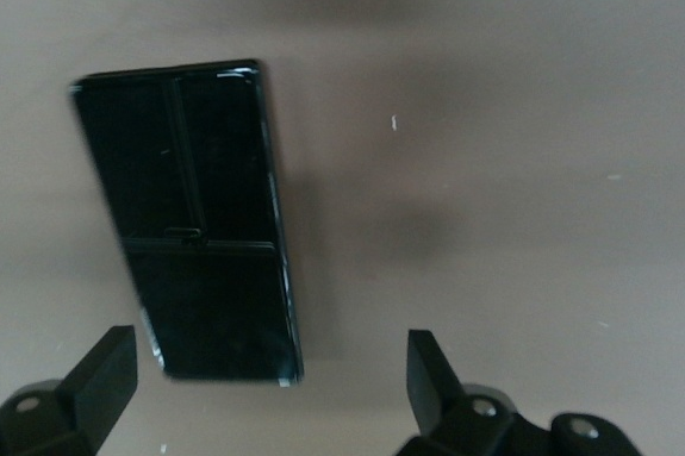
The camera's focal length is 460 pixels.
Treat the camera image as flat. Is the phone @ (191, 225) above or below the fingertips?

above

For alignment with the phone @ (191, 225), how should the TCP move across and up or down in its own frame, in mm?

37 millimeters left and 34 millimeters up

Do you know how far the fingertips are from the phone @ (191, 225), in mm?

roughly 60 millimeters

